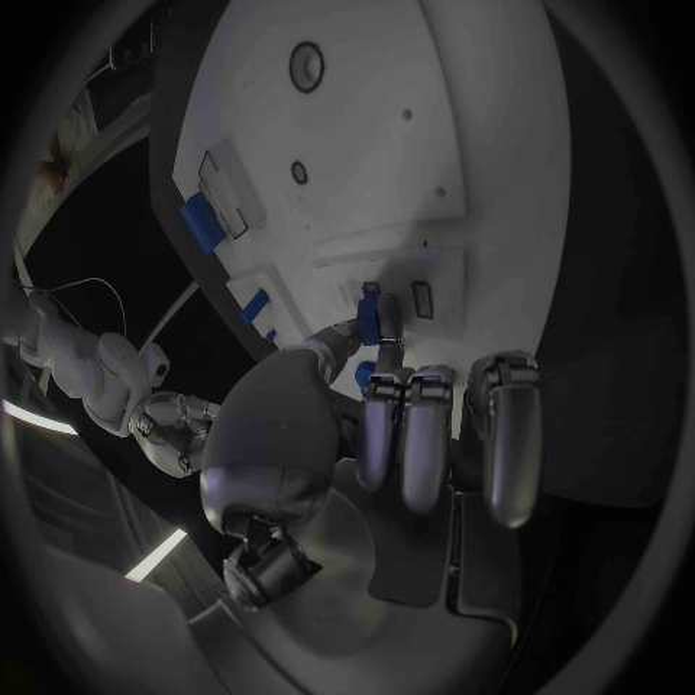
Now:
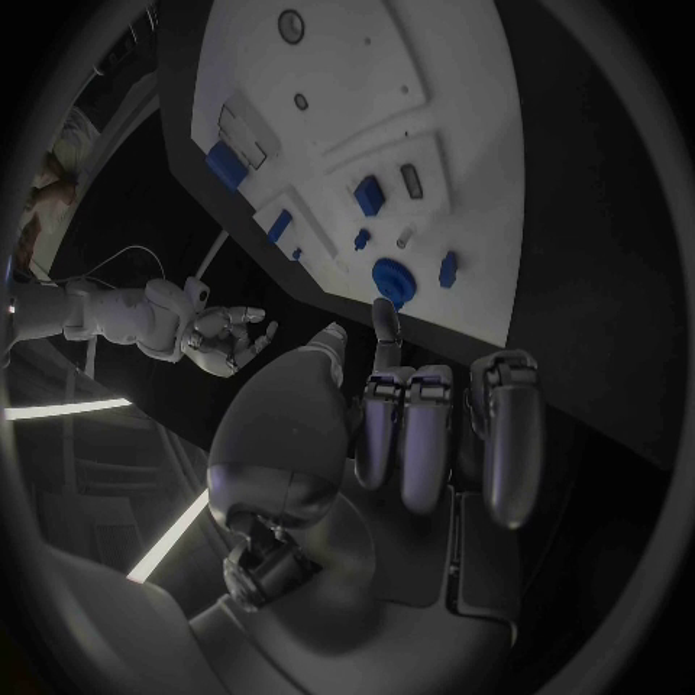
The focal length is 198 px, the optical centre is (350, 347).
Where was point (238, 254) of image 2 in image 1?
[208, 307]
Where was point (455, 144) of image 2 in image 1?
[482, 266]
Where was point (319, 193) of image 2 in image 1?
[304, 282]
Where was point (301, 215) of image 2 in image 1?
[281, 300]
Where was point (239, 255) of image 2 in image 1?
[210, 309]
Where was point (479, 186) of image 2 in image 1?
[498, 313]
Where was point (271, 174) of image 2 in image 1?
[251, 246]
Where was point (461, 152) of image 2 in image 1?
[486, 276]
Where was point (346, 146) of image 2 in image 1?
[346, 240]
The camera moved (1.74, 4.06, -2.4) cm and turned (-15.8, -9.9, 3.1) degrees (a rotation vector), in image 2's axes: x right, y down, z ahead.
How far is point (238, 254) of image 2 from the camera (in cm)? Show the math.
Same point in image 1: (208, 307)
Lens distortion: too large to triangulate
Depth ≈ 129.0 cm
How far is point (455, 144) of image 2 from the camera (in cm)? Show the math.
Same point in image 1: (482, 266)
Lens distortion: too large to triangulate
Depth ≈ 8.7 cm
